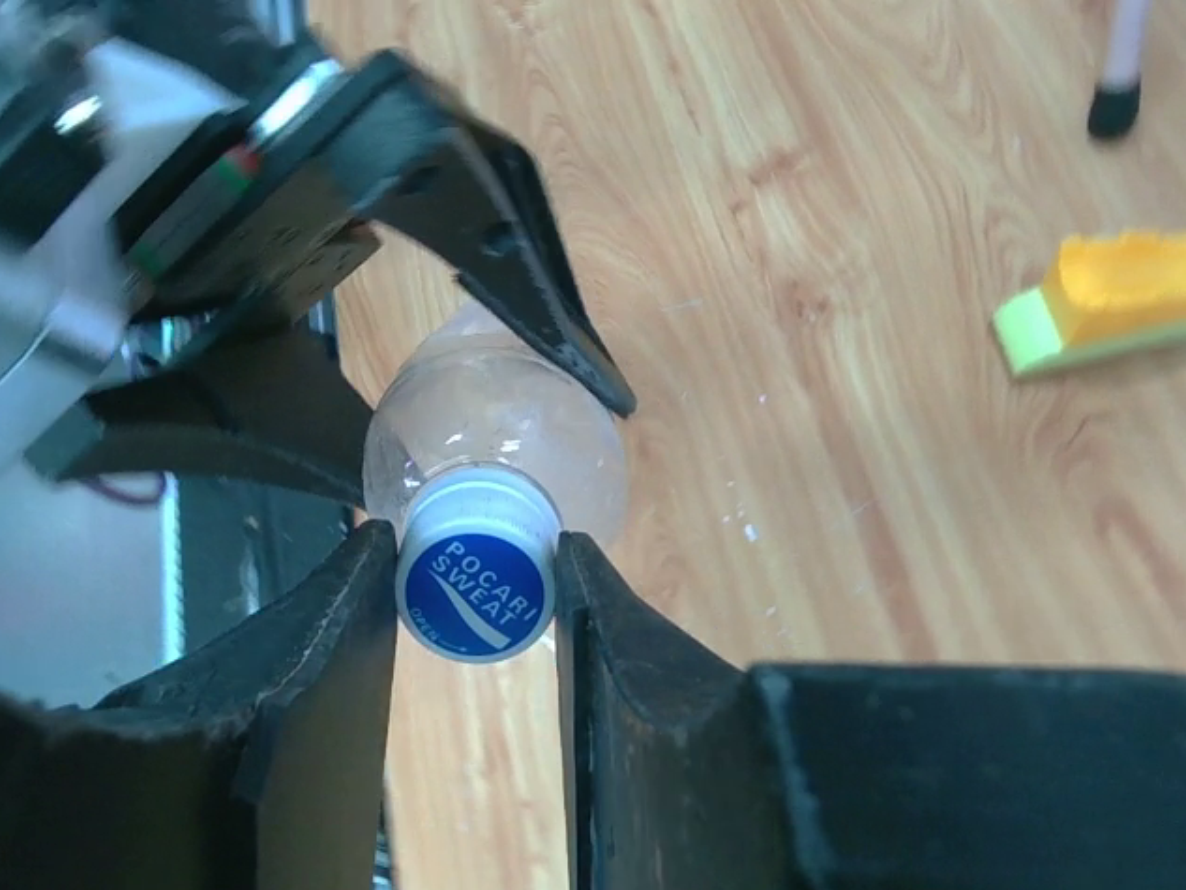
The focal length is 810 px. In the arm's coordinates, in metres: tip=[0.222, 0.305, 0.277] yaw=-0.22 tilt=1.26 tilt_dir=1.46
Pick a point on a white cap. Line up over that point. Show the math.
White cap: pixel (482, 525)
Spot straight below the gripper: (478, 542)
Gap right in the image ≈ 0.005 m
Gap up in the image ≈ 0.000 m
Image right, in the arm's axes = (cos(yaw), sin(yaw)) = (cos(-0.22), sin(-0.22)) = (0.976, -0.218)
Image up, in the arm's axes = (-sin(yaw), cos(yaw)) = (0.218, 0.976)
Move = gap right * image right + gap up * image up = 0.005 * (0.976, -0.218) + 0.000 * (0.218, 0.976) = (0.005, -0.001) m
New position = tip + move = (0.222, 0.305) + (0.005, -0.001) = (0.227, 0.304) m
Distance to move = sqrt(0.005^2 + (-0.001)^2) = 0.005 m
Lined up to begin with (within 0.02 m)? 0.005 < 0.02, so yes
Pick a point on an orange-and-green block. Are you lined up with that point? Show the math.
Orange-and-green block: pixel (1140, 289)
Spot straight below the gripper: (478, 542)
Gap right in the image ≈ 0.201 m
Gap up in the image ≈ 0.135 m
Image right, in the arm's axes = (cos(yaw), sin(yaw)) = (cos(-0.22), sin(-0.22)) = (0.976, -0.218)
Image up, in the arm's axes = (-sin(yaw), cos(yaw)) = (0.218, 0.976)
Move = gap right * image right + gap up * image up = 0.201 * (0.976, -0.218) + 0.135 * (0.218, 0.976) = (0.226, 0.088) m
New position = tip + move = (0.222, 0.305) + (0.226, 0.088) = (0.448, 0.393) m
Distance to move = sqrt(0.226^2 + 0.088^2) = 0.243 m
Lined up (within 0.02 m)? 0.243 >= 0.02, so no
